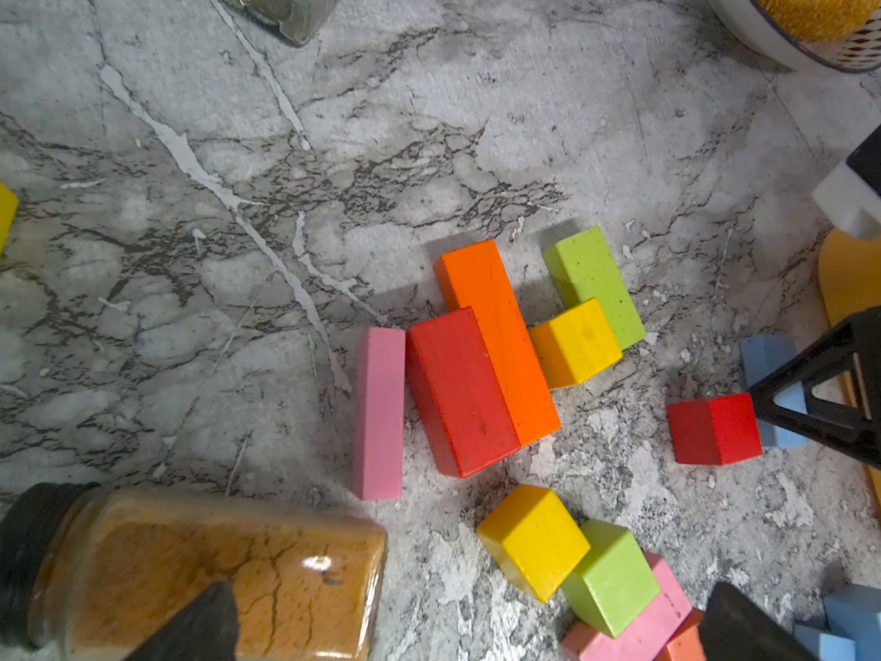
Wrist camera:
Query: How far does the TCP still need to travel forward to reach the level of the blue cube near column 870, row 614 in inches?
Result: 3.7 inches.
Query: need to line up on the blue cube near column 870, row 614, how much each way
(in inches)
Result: Right 8.4 inches, then down 5.6 inches.
